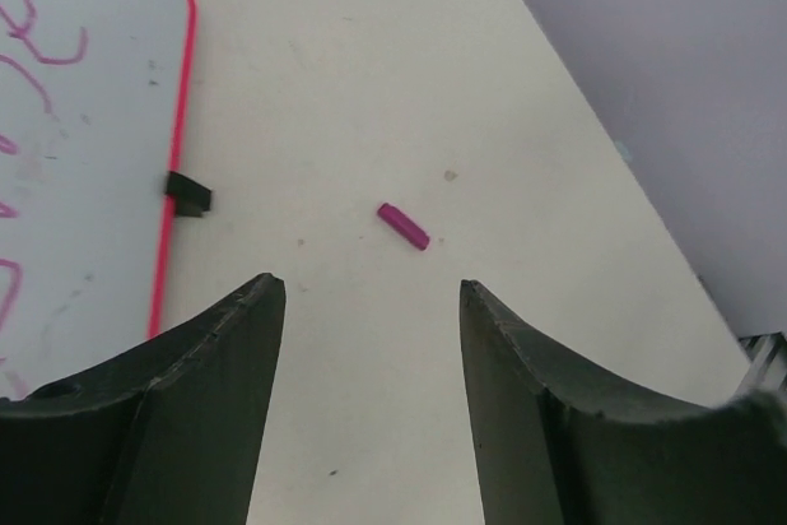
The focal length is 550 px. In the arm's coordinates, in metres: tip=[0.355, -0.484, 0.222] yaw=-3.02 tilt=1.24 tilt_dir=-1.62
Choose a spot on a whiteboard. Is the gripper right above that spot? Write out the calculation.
Whiteboard: pixel (23, 12)
Going straight down, the gripper lands at: (222, 348)
Error right in the image ≈ -0.117 m
Error up in the image ≈ 0.133 m
Image right, in the arm's axes = (cos(yaw), sin(yaw)) = (cos(-3.02), sin(-3.02)) = (-0.993, -0.121)
Image up, in the arm's axes = (-sin(yaw), cos(yaw)) = (0.121, -0.993)
Move = error right × image right + error up × image up = -0.117 × (-0.993, -0.121) + 0.133 × (0.121, -0.993) = (0.132, -0.118) m
Target = tip + move = (0.355, -0.484) + (0.132, -0.118) = (0.487, -0.602) m
Distance to move = √(0.132² + (-0.118)²) = 0.177 m
Lined up (within 0.02 m)? 0.177 ≥ 0.02, so no
